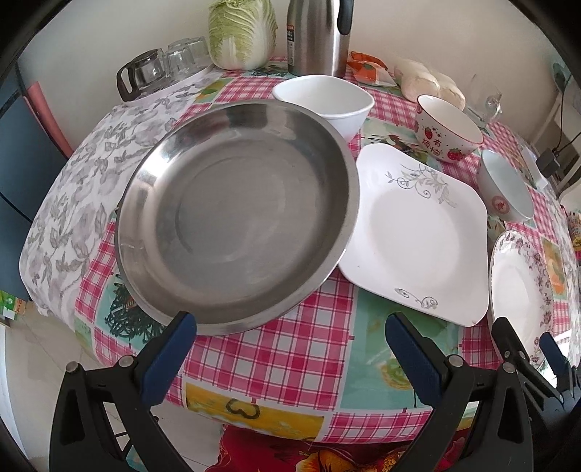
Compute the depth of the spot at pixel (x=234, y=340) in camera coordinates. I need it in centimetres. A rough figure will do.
15 cm.
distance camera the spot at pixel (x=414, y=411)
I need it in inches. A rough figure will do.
4 in.
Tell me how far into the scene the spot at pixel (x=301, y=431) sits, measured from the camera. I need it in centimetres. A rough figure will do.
12 cm.
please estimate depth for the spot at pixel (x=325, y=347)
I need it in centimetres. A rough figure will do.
15 cm.
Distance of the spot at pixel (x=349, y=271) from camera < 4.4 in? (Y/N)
N.
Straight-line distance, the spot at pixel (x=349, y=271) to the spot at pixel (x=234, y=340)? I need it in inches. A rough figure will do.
4 in.
